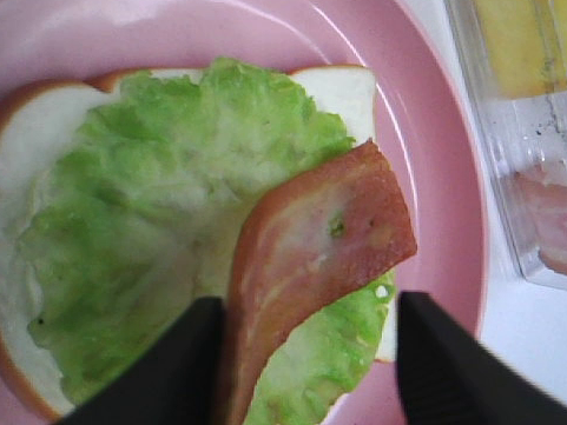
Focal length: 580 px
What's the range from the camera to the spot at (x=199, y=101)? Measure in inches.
6.5 inches.
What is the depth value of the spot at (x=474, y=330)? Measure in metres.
0.225 metres.
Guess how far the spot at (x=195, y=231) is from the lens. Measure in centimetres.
16.2 centimetres.
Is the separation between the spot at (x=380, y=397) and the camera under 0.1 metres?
No.
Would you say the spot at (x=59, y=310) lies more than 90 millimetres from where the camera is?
Yes.
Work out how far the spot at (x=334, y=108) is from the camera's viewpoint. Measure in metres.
0.196 metres.
